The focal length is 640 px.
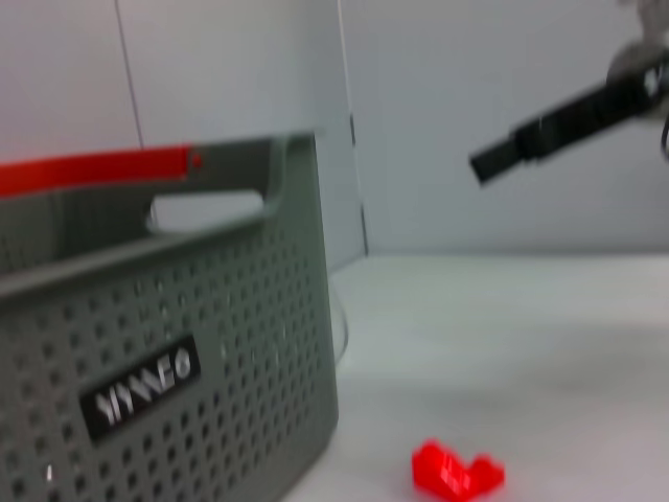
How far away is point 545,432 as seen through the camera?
38.1 cm

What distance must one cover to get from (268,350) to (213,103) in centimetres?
40.2

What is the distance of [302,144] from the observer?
0.341m

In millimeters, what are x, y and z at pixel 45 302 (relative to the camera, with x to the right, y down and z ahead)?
(-93, 16, 212)

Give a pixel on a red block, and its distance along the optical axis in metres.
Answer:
[457, 470], 0.325 metres

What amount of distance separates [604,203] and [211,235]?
0.639 meters

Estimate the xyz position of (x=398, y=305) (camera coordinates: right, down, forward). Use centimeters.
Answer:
(7.5, 5.3, 66.7)

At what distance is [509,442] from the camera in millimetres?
374

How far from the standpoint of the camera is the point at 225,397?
28.8cm

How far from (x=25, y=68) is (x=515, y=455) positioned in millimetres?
434

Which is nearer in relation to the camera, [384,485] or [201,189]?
[384,485]

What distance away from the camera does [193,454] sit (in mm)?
269

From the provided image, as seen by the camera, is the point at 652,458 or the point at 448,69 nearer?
the point at 652,458

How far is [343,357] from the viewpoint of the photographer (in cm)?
54.4

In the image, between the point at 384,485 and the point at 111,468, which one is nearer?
the point at 111,468

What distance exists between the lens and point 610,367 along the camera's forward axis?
45.8 cm

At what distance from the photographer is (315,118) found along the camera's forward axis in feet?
2.680

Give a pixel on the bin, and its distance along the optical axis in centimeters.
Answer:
(157,356), 25.2 centimeters

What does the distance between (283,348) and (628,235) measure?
0.597 metres
